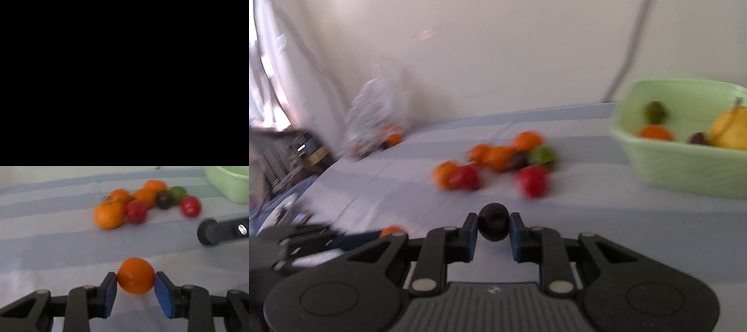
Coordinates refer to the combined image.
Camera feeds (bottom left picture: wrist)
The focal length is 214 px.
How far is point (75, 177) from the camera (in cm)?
45.5
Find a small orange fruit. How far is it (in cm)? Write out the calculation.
Location: (135, 275)
Edge pixels: (120, 266), (152, 286)
Size in pixels = √((152 − 120)² + (286 − 266)²) = 38 px
Physical size ≈ 2.7 cm
Depth = focal length × physical size / size in pixels = 214 × 2.7 / 38 = 15.2 cm
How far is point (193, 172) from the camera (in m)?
0.48
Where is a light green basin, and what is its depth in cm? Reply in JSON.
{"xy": [247, 184], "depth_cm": 29.4}
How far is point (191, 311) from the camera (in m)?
0.08
